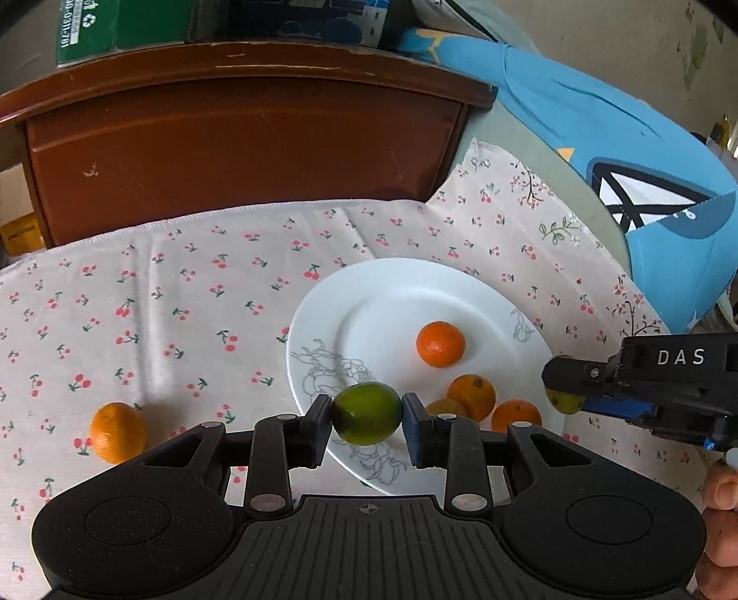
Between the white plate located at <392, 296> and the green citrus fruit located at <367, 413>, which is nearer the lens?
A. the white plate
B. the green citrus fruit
B
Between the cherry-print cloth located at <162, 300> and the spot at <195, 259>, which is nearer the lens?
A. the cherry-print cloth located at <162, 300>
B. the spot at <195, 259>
A
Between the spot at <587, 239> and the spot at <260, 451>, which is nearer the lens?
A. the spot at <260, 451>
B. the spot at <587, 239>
A
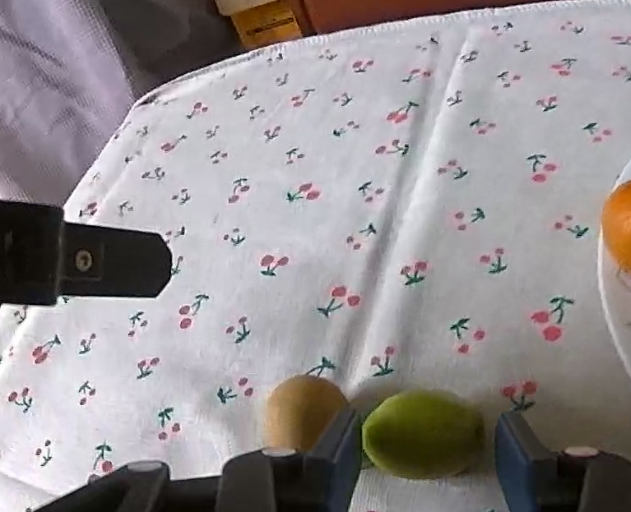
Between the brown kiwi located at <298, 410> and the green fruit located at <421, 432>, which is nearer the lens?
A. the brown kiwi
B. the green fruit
B
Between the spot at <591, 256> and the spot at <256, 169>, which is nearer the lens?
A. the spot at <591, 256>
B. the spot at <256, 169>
A
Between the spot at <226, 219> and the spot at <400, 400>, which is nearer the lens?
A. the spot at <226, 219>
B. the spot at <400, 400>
B
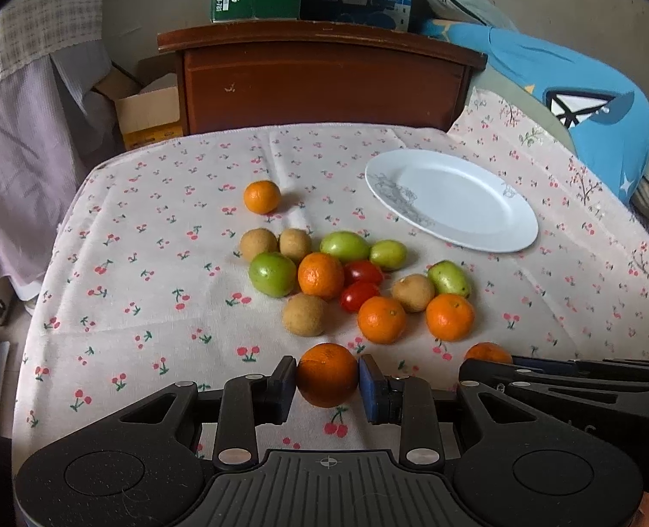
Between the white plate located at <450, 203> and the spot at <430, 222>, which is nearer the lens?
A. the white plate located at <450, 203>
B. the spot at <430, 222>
B
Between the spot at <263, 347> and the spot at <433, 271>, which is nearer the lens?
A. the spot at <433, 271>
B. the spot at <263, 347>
B
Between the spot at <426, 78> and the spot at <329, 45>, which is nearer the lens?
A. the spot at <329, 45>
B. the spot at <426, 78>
A
